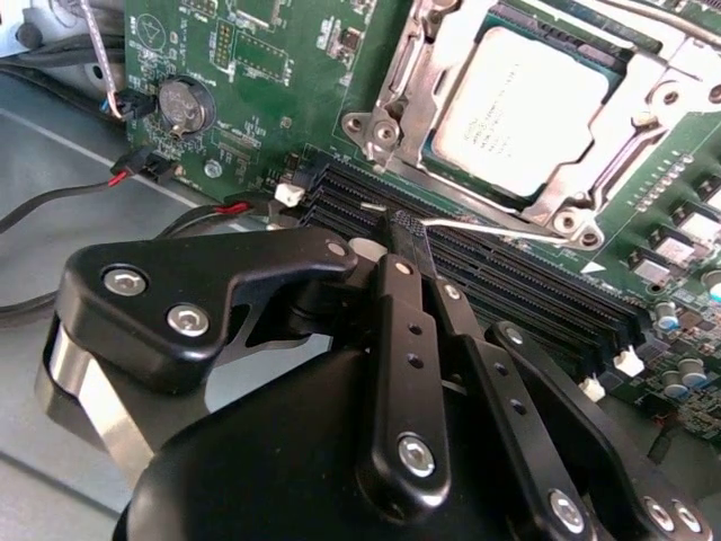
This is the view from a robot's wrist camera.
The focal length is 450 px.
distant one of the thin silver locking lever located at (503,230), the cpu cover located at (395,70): the thin silver locking lever
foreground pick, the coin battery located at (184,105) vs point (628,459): point (628,459)
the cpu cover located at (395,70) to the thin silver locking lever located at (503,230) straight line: 6.9 centimeters
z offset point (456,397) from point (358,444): 2.3 centimeters
